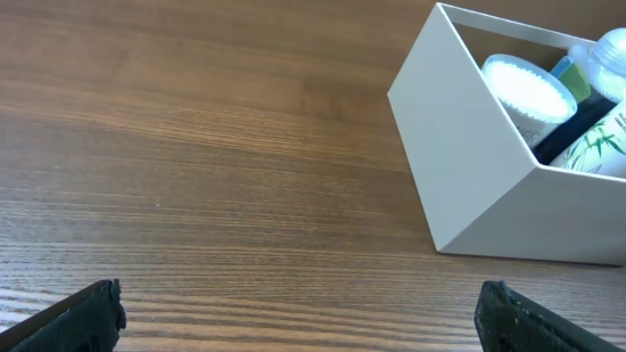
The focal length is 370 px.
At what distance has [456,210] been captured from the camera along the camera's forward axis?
0.850 feet

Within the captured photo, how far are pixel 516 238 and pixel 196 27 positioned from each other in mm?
345

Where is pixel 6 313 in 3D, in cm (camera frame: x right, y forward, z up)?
(-15.2, 17.8, -6.8)

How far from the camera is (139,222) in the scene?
0.227 m

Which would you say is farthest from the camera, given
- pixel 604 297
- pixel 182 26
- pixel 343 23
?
pixel 343 23

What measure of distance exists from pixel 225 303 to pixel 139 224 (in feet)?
0.239

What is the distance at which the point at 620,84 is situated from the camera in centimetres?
30.3

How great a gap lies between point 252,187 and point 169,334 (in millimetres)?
110

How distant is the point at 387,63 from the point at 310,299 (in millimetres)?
300

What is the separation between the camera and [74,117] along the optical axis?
262mm

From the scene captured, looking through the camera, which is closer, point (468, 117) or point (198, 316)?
point (198, 316)

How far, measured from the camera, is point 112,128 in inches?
10.44

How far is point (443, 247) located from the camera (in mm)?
271

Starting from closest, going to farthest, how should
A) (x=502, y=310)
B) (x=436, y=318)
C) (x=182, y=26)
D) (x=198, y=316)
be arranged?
1. (x=502, y=310)
2. (x=198, y=316)
3. (x=436, y=318)
4. (x=182, y=26)

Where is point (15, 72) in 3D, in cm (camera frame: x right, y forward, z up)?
(-22.9, 27.3, 8.0)

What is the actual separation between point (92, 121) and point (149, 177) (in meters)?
0.066

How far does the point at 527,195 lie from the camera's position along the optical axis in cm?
21.9

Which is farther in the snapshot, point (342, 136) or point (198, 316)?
point (342, 136)

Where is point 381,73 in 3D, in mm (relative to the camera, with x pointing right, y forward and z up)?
(76, 410, 114)

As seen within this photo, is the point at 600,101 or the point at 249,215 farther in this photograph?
the point at 600,101

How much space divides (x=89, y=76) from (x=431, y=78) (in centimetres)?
28.0

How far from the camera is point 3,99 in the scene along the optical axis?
255mm

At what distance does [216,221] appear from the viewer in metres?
0.242
